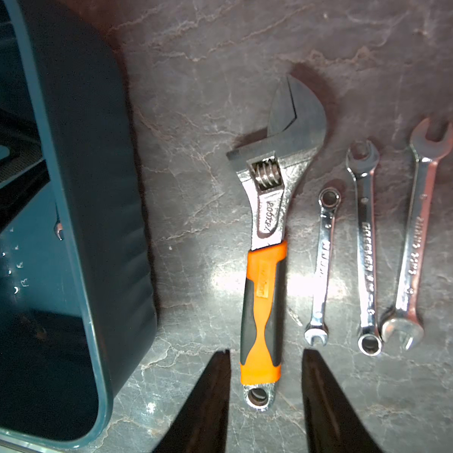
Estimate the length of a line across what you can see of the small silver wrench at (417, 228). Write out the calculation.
Physical size ≈ 11.0 cm
Opposite edges: (400, 340), (432, 141)
Size in pixels = √((432 − 400)² + (340 − 141)²) = 202 px
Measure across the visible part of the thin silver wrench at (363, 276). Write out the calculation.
Physical size ≈ 11.2 cm
Opposite edges: (362, 157), (365, 354)
Size in pixels = √((365 − 362)² + (354 − 157)²) = 197 px
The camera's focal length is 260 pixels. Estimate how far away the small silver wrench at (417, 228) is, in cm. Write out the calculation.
Depth = focal length × physical size / size in pixels = 260 × 11.0 / 202 = 14.2 cm
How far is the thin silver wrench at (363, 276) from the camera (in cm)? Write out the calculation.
Depth = focal length × physical size / size in pixels = 260 × 11.2 / 197 = 14.8 cm
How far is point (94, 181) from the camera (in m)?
0.12
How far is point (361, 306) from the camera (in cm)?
15.7
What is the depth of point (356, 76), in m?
0.13
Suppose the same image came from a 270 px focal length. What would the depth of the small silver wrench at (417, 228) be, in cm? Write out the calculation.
Depth = focal length × physical size / size in pixels = 270 × 11.0 / 202 = 14.7 cm
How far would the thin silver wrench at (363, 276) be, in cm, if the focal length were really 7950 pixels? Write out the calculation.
Depth = focal length × physical size / size in pixels = 7950 × 11.2 / 197 = 452.0 cm
